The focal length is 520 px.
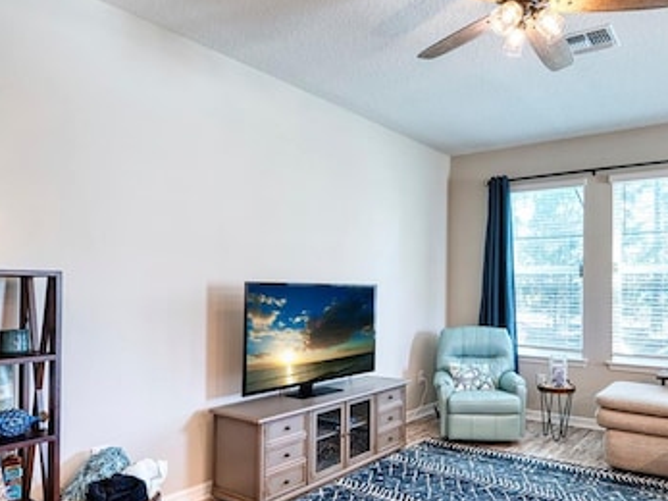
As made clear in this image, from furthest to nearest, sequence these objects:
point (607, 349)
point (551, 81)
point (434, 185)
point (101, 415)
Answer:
point (434, 185) → point (607, 349) → point (551, 81) → point (101, 415)

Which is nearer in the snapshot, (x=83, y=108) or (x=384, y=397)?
(x=83, y=108)

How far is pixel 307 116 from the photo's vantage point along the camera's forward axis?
4.03 m

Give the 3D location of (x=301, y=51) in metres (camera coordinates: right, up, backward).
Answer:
(-0.16, 1.19, -3.38)

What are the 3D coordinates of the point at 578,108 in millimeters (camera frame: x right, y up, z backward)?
(1948, 1118, -3950)

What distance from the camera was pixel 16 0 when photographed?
2764mm

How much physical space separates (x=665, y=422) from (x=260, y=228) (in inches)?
120

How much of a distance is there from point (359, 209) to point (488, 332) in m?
1.64

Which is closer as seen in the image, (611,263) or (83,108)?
(83,108)

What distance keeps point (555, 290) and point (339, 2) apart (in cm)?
330

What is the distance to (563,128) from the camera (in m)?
4.46

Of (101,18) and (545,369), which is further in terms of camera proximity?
(545,369)

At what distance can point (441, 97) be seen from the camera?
3.94m

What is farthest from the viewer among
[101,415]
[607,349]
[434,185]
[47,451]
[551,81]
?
[434,185]

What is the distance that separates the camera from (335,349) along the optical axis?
12.3 ft

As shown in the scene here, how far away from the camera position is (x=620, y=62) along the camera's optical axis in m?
3.12

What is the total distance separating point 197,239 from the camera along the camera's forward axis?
3.33 m

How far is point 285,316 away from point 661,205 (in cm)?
334

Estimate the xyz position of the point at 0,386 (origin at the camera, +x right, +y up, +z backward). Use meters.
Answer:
(-1.43, -0.62, -2.55)

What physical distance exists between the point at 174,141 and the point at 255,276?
0.94m

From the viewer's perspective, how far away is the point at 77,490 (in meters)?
2.54

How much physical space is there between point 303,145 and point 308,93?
0.39 m

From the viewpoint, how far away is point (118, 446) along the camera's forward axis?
2.90 m
